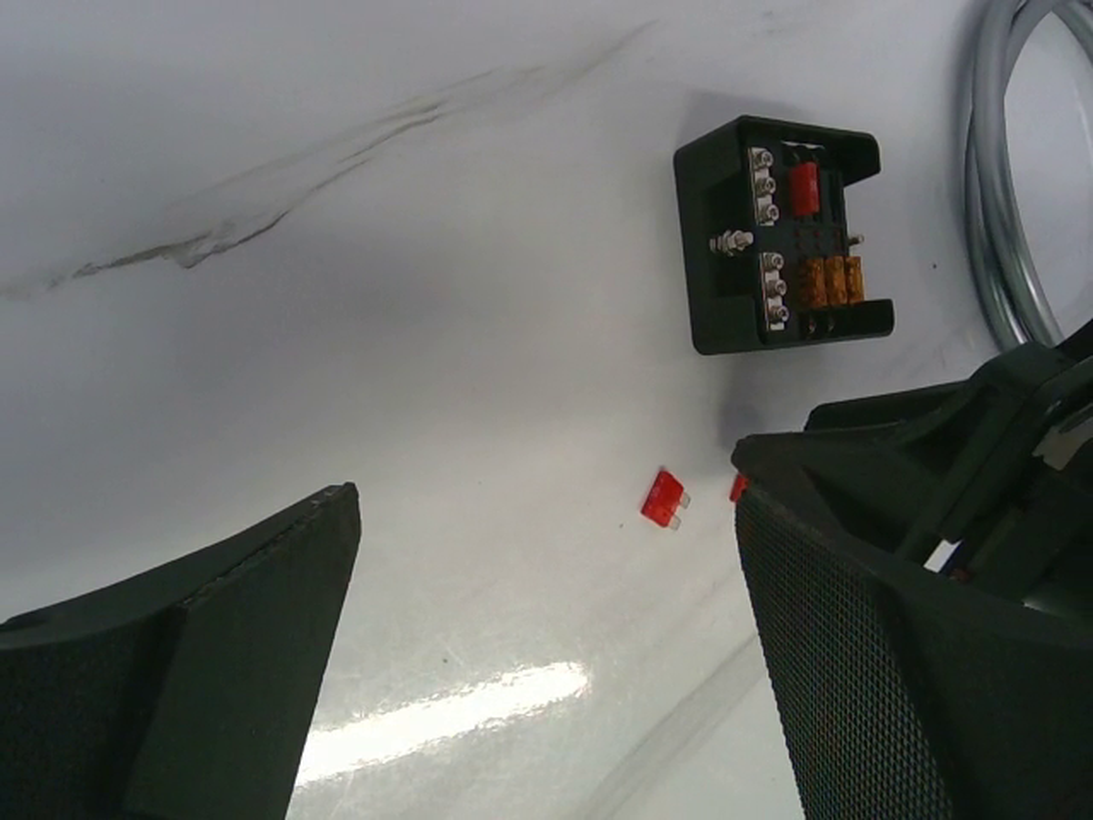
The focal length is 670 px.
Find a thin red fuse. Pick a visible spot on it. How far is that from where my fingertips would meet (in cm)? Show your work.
Where the fingertips would meet: pixel (518, 493), depth ~ 15.0 cm
Thin red fuse: pixel (666, 496), depth ~ 25.8 cm
Forward = object depth - fingertip depth = 25.8 - 15.0 = 10.8 cm
Right of the fingertips ~ 5.3 cm
Down from the fingertips ~ 1.4 cm
Straight-line distance = sqrt(forward**2 + right**2 + down**2) = sqrt(10.8**2 + 5.3**2 + 1.4**2) = 12.1 cm
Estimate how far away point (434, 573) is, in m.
0.212
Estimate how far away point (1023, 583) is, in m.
0.171
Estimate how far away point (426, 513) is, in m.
0.211
